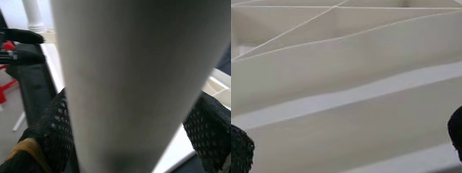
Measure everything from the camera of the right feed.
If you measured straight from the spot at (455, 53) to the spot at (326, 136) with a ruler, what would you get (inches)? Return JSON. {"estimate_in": 4.6}
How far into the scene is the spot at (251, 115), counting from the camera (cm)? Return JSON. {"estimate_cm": 18.7}
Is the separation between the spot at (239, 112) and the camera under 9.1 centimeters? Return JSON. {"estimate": false}
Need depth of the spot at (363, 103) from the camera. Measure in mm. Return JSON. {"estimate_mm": 141}
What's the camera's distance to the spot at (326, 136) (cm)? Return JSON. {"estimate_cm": 13.8}
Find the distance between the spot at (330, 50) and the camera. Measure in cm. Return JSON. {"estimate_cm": 19.0}
